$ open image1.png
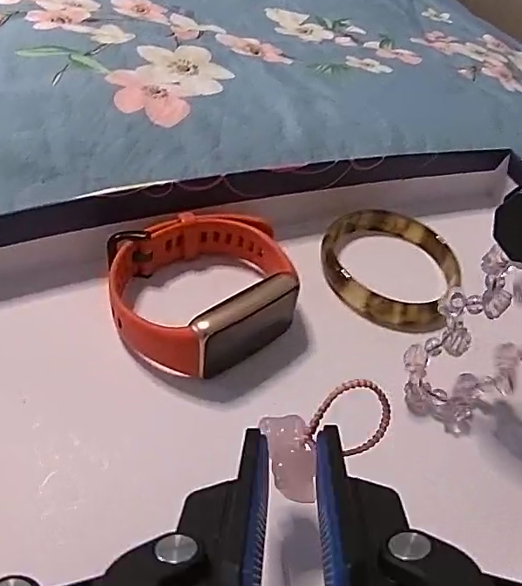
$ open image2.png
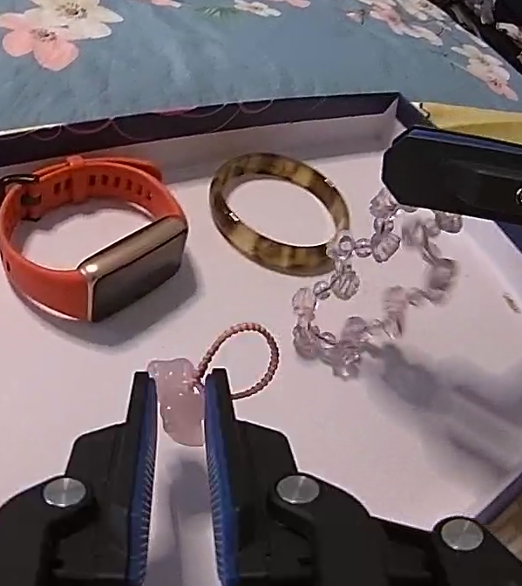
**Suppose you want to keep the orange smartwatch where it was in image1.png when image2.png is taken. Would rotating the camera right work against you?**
yes

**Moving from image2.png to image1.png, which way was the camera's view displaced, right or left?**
left

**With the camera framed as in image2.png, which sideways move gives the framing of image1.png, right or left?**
left

